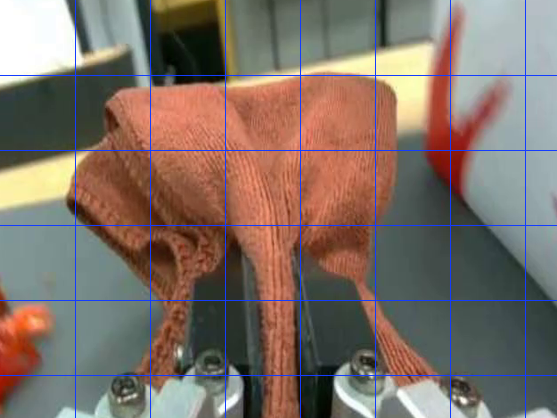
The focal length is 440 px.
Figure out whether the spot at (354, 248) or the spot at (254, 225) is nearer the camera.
the spot at (254, 225)

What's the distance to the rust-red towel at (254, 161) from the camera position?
about 5.3 in

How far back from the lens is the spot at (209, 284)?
about 4.3 in

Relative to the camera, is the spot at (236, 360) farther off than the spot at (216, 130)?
no

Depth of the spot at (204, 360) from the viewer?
about 3.4 in

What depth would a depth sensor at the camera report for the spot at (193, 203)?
about 5.5 in

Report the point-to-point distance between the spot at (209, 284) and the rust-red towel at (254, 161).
about 1.5 in

